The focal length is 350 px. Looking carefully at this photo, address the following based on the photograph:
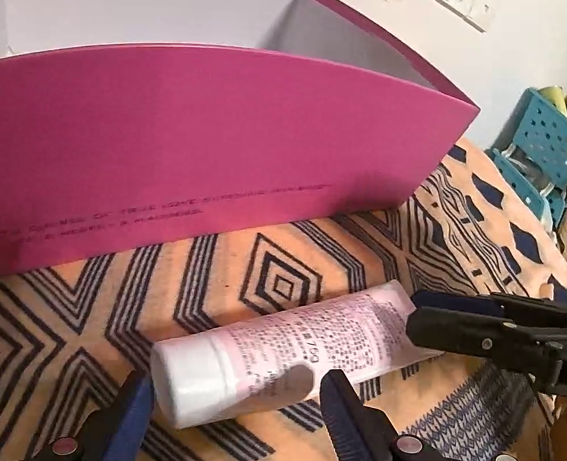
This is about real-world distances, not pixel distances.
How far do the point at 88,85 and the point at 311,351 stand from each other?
0.393 feet

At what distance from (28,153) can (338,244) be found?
17.5cm

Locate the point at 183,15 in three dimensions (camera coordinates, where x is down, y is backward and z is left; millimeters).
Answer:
(-214, -286, 87)

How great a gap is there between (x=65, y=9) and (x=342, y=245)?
30.2cm

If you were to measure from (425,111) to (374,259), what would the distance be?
0.10m

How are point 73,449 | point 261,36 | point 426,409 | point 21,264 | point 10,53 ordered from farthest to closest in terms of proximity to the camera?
point 261,36 > point 10,53 > point 426,409 > point 21,264 > point 73,449

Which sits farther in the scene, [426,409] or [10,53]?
[10,53]

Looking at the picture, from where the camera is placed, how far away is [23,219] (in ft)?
0.36

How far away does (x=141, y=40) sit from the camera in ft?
0.94

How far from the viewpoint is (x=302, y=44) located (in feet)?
1.10

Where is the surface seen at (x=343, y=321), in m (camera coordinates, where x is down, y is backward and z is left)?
(0.038, -0.144, -0.026)

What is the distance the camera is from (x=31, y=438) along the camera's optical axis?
87mm

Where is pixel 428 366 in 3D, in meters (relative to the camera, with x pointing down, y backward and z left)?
(0.073, -0.177, -0.085)

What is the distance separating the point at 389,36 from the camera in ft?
0.82

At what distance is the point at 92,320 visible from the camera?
0.426 ft

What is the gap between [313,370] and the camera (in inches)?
4.85

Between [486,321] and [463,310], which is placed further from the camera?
[463,310]

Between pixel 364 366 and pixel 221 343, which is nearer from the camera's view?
pixel 221 343

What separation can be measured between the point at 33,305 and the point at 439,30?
0.63 meters

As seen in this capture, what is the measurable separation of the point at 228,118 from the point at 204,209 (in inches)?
2.09

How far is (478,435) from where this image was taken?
155 mm

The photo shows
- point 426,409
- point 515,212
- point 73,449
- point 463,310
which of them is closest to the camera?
point 73,449

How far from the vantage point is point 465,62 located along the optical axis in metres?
0.56
